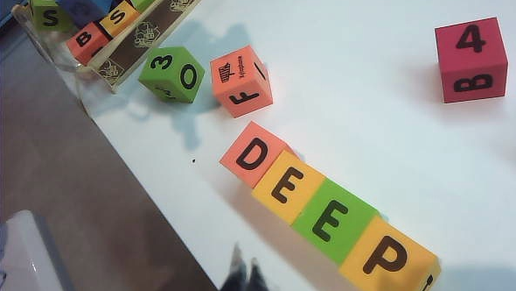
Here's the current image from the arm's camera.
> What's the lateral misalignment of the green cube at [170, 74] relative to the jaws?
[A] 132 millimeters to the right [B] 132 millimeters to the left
[B] 132 millimeters to the left
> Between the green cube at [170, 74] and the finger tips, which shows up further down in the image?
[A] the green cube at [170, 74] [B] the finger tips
[B] the finger tips
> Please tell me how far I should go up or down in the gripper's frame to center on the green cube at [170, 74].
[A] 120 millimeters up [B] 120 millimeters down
[B] 120 millimeters down
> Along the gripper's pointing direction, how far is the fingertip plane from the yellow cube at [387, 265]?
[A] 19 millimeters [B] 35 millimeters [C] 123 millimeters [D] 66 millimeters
[C] 123 millimeters
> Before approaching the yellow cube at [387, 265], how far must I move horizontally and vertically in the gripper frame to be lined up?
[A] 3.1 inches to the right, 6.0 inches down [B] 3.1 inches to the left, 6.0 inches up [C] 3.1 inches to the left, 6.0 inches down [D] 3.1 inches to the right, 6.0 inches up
[A] 3.1 inches to the right, 6.0 inches down
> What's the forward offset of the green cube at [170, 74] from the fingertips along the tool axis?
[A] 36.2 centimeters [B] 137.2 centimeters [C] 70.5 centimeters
[A] 36.2 centimeters
